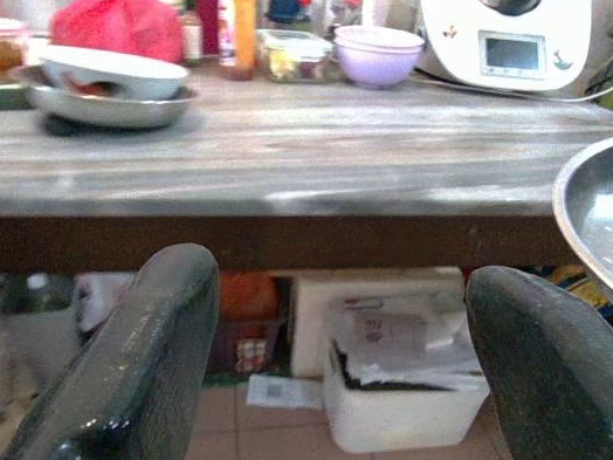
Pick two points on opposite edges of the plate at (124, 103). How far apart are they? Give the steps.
Physical size ≈ 14.1 cm
Endpoints: (27, 90), (183, 112)
Size in pixels = √((183 - 27)² + (112 - 90)²) = 158 px
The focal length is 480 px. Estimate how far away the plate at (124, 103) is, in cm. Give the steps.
Depth = focal length · physical size / size in pixels = 480 · 14.1 / 158 = 42.8 cm
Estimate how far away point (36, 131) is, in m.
0.441
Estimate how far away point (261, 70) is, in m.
0.735
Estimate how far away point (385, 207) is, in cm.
39.6
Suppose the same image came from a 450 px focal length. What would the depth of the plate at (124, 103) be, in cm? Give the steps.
Depth = focal length · physical size / size in pixels = 450 · 14.1 / 158 = 40.2 cm
